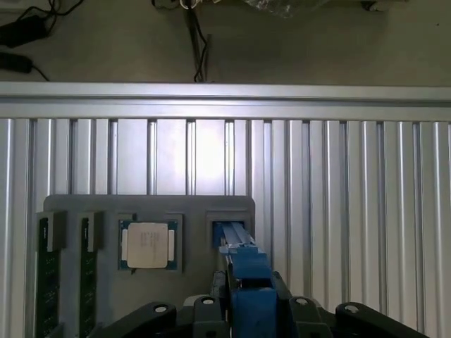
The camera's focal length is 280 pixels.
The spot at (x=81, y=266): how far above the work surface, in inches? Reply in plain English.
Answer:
Measured up from the work surface, the spot at (x=81, y=266) is at 1.2 inches.
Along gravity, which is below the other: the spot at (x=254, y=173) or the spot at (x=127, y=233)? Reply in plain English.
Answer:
The one that's lower is the spot at (x=254, y=173).
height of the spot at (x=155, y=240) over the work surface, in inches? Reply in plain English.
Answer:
The spot at (x=155, y=240) is 0.9 inches above the work surface.
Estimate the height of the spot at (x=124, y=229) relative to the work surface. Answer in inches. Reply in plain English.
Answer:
Measured up from the work surface, the spot at (x=124, y=229) is at 0.7 inches.
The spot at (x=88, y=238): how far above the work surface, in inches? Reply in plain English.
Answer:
The spot at (x=88, y=238) is 1.2 inches above the work surface.
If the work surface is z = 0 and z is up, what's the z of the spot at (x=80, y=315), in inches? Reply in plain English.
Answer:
Measured up from the work surface, the spot at (x=80, y=315) is at 1.2 inches.
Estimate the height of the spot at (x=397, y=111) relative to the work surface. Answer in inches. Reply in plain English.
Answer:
Relative to the work surface, the height of the spot at (x=397, y=111) is 0.0 inches.
